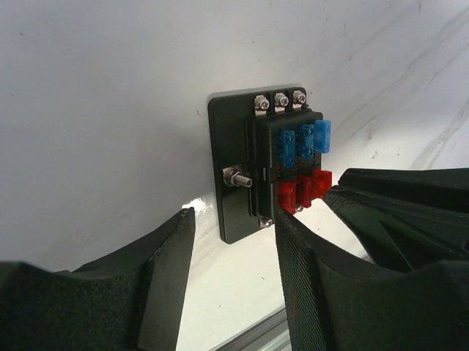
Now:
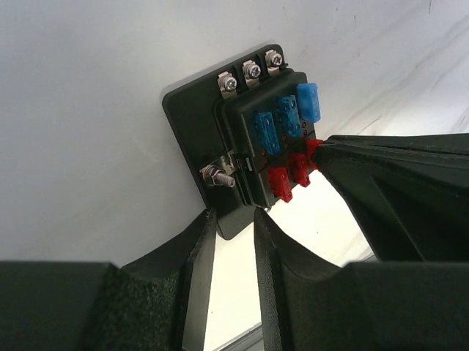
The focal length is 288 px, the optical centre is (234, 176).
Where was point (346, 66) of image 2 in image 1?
[339, 70]
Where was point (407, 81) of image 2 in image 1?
[401, 80]
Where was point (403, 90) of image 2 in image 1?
[397, 88]
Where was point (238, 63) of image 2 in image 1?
moved
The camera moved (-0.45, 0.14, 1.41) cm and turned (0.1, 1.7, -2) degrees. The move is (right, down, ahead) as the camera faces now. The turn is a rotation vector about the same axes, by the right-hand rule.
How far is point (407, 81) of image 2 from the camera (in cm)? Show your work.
Match in image 1: (401, 80)
Lens distortion: small
Without the rotation = (401, 80) rotated by (-0.1, -1.7, 2) degrees = (393, 88)
Shift in x = 393 - 407 = -14 px
Pixels from centre = 393 - 234 = 159 px
Depth = (focal length * move right - pixels from centre * move ahead) / shift = (288 * (-0.45) - 159 * 1.41) / (-14) = (-129.6 - 224.19) / (-14) = -353.79 / (-14) = 25.3 cm
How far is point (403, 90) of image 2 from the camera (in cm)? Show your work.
Match in image 1: (397, 88)
Lens distortion: small
Without the rotation = (397, 88) rotated by (-0.1, -1.7, 2) degrees = (389, 95)
Shift in x = 389 - 403 = -14 px
Pixels from centre = 389 - 234 = 155 px
Depth = (focal length * move right - pixels from centre * move ahead) / shift = (288 * (-0.45) - 155 * 1.41) / (-14) = (-129.6 - 218.55) / (-14) = -348.15 / (-14) = 24.9 cm
